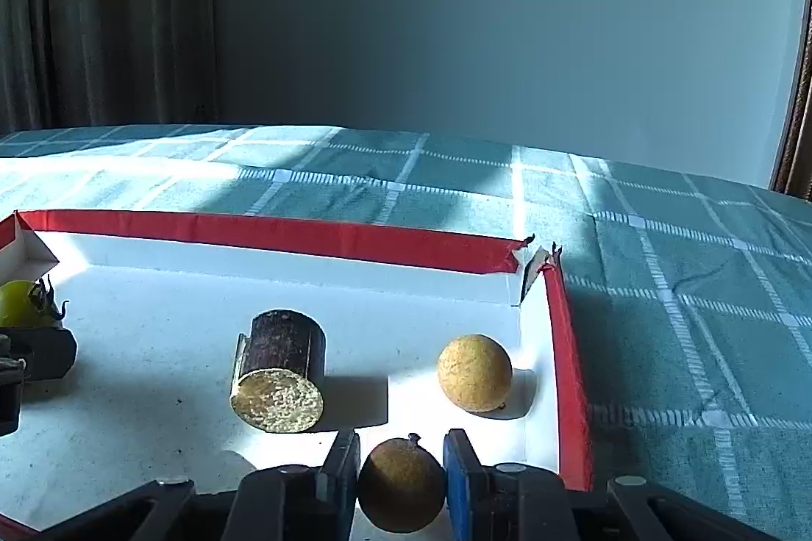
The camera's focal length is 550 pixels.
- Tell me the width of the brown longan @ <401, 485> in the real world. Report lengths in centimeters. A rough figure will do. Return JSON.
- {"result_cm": 2}
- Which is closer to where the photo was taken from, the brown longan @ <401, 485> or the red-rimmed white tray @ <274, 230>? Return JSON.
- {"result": "brown longan"}
